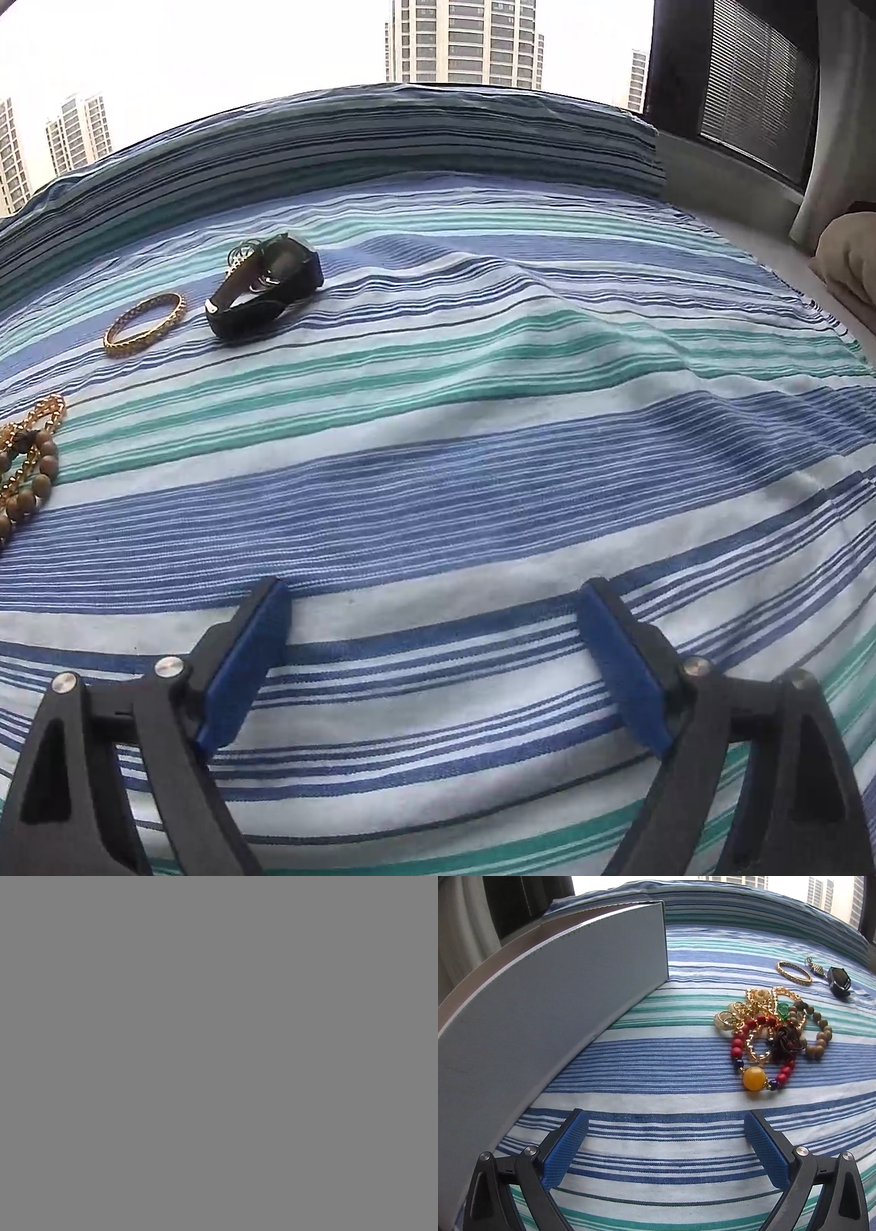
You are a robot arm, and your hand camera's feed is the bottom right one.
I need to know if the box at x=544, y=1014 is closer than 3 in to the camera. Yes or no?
No.
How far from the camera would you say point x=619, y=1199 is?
8.7 cm.
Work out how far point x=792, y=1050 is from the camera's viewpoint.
12.9 cm.
